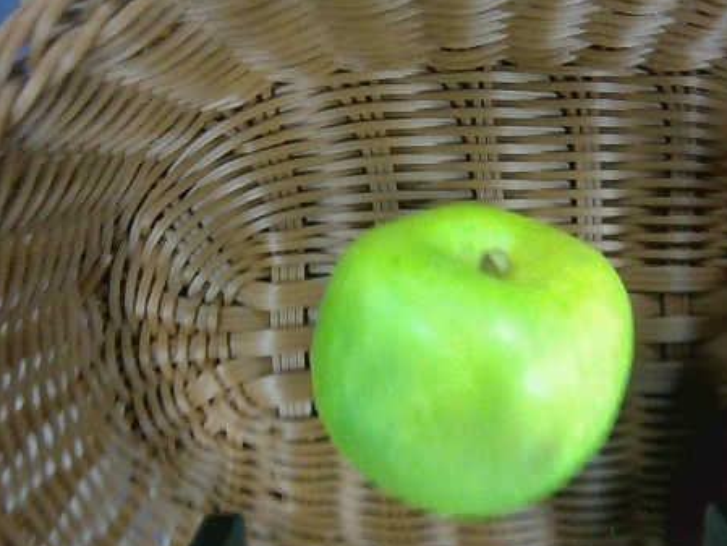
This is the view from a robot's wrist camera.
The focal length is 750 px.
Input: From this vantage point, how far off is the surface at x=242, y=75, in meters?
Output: 0.214 meters or so.
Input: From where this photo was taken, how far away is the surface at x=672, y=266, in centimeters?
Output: About 24.1 centimeters from the camera.
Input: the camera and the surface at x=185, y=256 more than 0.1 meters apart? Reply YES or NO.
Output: YES.
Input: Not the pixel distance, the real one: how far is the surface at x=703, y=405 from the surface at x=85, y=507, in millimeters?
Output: That's roughly 200 millimeters.
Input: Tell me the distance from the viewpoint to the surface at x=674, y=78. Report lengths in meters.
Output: The depth is 0.230 meters.
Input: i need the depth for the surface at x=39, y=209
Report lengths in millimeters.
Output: The camera is 204 millimeters from the surface at x=39, y=209.
